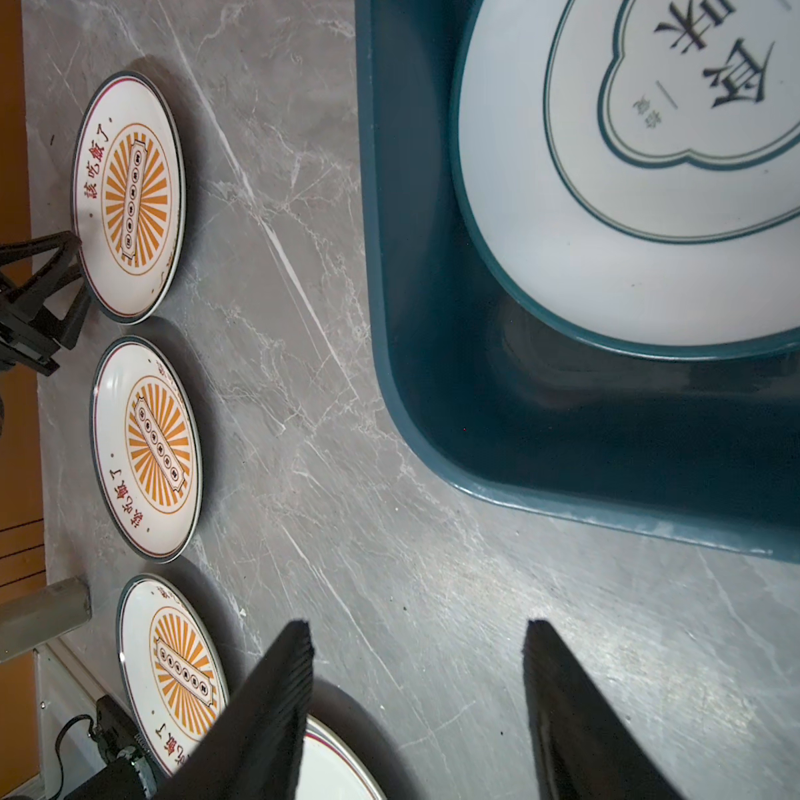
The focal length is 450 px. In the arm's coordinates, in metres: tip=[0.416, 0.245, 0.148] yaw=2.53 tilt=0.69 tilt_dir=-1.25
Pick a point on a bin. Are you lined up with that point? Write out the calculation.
Bin: at (415, 347)
Going straight down, the gripper lands at: (573, 484)
Error right in the image: about -0.044 m
Error up in the image: about 0.059 m
Image right, in the arm's axes = (cos(yaw), sin(yaw)) = (cos(2.53), sin(2.53)) = (-0.819, 0.574)
Image up, in the arm's axes = (-sin(yaw), cos(yaw)) = (-0.574, -0.819)
Move = error right * image right + error up * image up = -0.044 * (-0.819, 0.574) + 0.059 * (-0.574, -0.819) = (0.002, -0.074) m
Goal = tip + move = (0.416, 0.245) + (0.002, -0.074) = (0.418, 0.171) m
Distance to move = sqrt(0.002^2 + (-0.074)^2) = 0.074 m
Lined up (within 0.02 m)? 0.074 >= 0.02, so no
